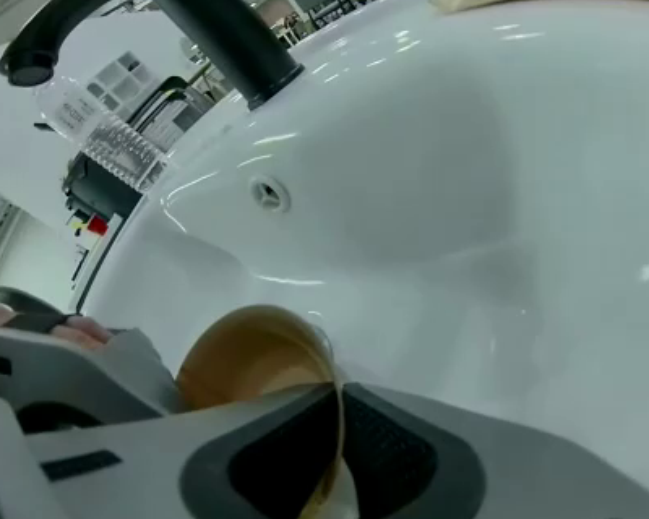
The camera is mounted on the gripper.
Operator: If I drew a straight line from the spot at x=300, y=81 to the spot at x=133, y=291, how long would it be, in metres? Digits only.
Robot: 0.268
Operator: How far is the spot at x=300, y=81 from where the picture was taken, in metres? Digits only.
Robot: 0.124
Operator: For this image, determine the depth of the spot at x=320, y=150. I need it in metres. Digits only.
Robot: 0.115
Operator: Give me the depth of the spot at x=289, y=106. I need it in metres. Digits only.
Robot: 0.121
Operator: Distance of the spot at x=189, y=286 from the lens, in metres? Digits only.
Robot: 0.248
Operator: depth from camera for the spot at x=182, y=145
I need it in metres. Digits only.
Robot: 0.267
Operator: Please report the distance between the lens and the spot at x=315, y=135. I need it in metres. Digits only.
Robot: 0.111
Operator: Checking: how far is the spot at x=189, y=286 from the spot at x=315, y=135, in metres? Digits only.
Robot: 0.217
